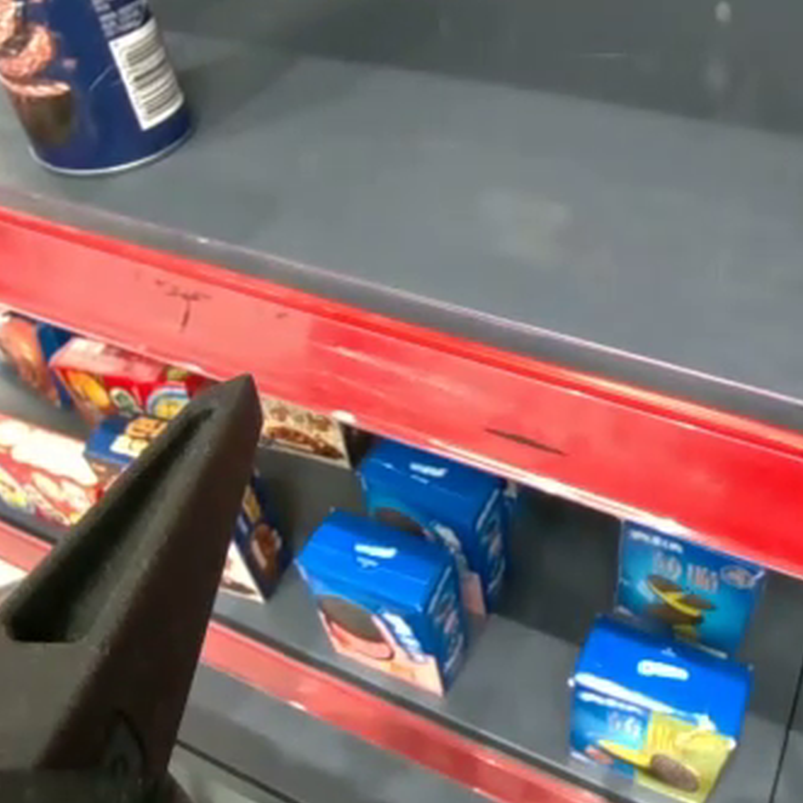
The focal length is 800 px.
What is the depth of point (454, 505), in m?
0.565
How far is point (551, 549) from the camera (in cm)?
68.8
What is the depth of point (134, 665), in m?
0.080
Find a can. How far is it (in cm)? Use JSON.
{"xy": [81, 81], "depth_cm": 29.6}
